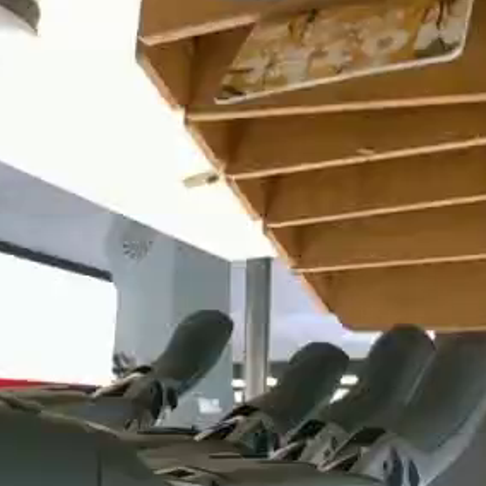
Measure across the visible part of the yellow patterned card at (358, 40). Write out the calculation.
True span ≈ 5.4 cm
Endpoints: (230, 67), (469, 17)
Span in pixels = √((469 - 230)² + (67 - 17)²) = 244 px
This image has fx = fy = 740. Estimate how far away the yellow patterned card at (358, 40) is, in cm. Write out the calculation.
Depth = focal length · true span / span in pixels = 740 · 5.4 / 244 = 16.4 cm
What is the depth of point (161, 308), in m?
1.48
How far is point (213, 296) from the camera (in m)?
1.57
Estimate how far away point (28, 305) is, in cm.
313.2
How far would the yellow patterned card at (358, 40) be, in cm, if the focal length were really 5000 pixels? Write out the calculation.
Depth = focal length · true span / span in pixels = 5000 · 5.4 / 244 = 110.7 cm
